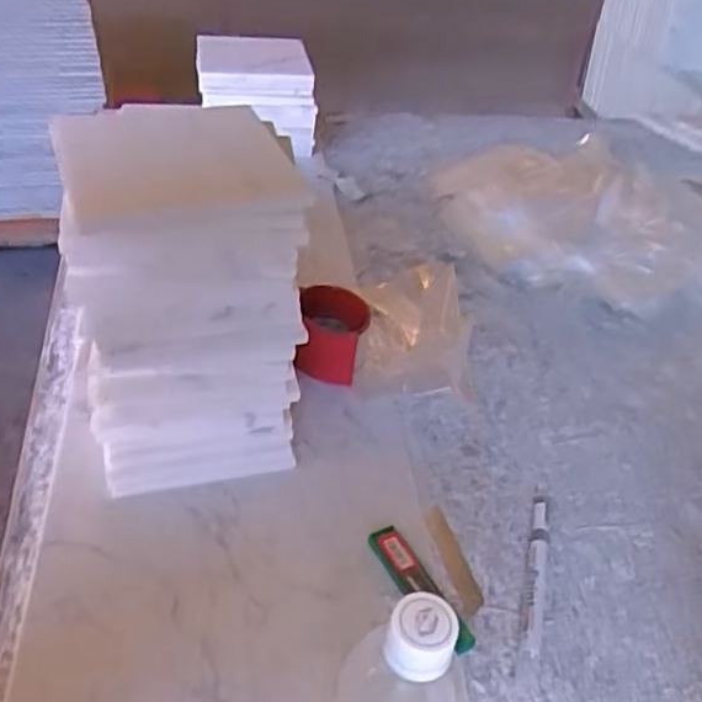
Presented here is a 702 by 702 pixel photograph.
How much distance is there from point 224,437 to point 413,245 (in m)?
0.442

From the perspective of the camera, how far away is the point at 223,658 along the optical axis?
50.7 cm

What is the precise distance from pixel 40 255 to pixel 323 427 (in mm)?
1688

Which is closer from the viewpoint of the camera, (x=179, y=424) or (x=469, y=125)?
(x=179, y=424)

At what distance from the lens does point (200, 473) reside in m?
0.627

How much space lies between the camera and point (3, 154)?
2023mm

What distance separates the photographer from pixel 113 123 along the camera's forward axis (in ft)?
2.144

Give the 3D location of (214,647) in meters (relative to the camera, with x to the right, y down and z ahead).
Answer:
(-0.095, 0.208, 0.514)

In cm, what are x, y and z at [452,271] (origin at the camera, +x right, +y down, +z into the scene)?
(12.4, -9.7, 90.6)

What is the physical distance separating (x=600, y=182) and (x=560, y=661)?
621 millimetres

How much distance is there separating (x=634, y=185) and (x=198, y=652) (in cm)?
80.7

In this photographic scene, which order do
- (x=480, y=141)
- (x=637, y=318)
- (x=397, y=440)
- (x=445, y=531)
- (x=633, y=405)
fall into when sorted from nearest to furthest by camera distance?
(x=445, y=531) < (x=397, y=440) < (x=633, y=405) < (x=637, y=318) < (x=480, y=141)

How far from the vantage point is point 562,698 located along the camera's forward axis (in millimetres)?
514

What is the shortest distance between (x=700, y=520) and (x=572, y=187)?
47.1 centimetres

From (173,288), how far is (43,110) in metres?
1.690

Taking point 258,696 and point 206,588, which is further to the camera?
point 206,588

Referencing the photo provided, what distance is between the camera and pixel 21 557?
1.868 ft

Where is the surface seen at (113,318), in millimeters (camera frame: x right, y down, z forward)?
(-166, -23, 526)

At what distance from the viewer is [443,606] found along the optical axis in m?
0.321

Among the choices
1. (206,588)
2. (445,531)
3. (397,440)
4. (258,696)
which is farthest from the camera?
(397,440)

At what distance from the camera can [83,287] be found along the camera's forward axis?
0.507 metres

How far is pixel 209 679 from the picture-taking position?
0.496m

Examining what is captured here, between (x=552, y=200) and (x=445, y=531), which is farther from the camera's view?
(x=552, y=200)
